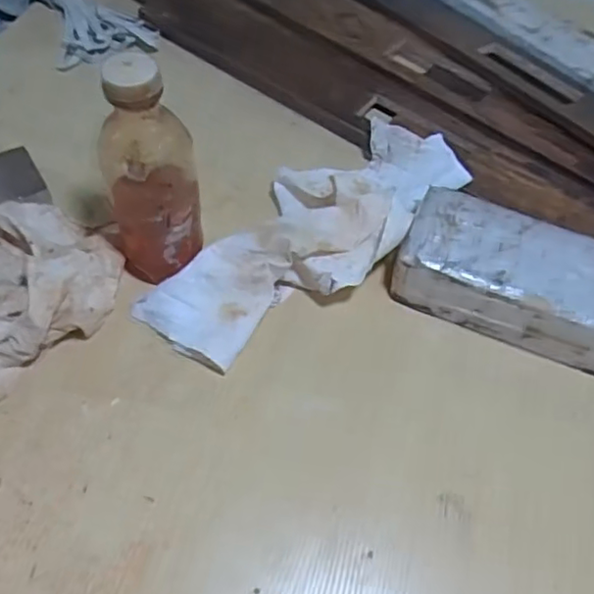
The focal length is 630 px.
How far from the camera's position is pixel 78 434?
19.45 inches

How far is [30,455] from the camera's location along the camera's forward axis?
0.482m

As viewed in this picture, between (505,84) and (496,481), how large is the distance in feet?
1.493

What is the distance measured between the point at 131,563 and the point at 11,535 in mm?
88

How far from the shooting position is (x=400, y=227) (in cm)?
55.9

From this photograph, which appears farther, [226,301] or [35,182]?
[35,182]

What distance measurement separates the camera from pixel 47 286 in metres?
0.486

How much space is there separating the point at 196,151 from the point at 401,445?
14.14 inches

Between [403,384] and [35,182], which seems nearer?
[403,384]

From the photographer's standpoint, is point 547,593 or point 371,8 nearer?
point 547,593

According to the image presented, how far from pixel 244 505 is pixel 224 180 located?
325mm

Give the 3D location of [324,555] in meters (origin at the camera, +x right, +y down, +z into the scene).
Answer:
(0.020, 0.184, 0.453)

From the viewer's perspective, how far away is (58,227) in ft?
1.916

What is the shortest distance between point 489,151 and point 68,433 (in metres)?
0.490

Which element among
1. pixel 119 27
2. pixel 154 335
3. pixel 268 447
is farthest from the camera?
pixel 119 27

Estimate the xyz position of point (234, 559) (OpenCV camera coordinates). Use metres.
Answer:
(-0.044, 0.185, 0.448)

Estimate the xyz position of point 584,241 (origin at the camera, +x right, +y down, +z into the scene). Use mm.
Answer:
(255, -49, 563)

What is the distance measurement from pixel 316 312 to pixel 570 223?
271 millimetres

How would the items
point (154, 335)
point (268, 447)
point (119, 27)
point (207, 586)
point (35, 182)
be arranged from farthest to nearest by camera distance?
point (119, 27)
point (35, 182)
point (154, 335)
point (268, 447)
point (207, 586)

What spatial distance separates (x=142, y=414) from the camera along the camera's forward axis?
50.9 cm

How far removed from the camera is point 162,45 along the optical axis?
2.492 feet

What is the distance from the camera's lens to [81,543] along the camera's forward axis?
450 millimetres

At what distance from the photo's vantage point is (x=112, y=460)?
0.485 m
